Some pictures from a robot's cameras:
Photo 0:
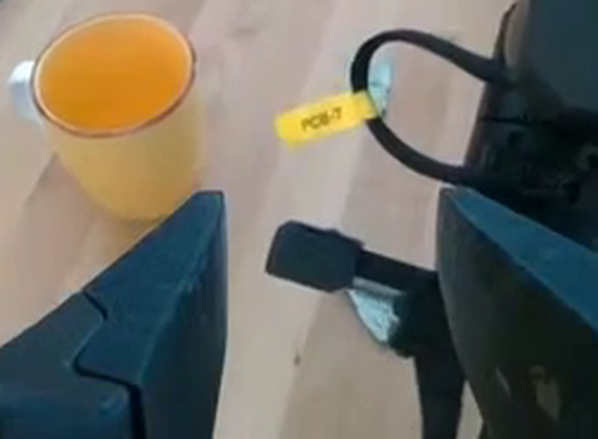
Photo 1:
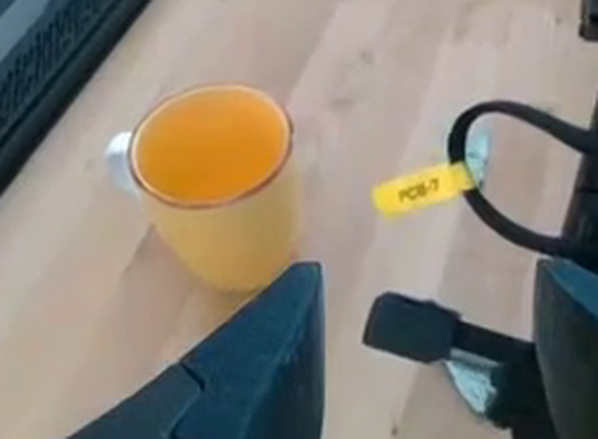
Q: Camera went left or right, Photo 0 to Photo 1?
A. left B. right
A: A
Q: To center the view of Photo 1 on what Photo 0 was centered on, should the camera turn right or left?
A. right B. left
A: A
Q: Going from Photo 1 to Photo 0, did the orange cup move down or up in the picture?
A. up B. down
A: A
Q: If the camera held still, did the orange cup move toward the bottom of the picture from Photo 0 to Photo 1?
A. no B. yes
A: B
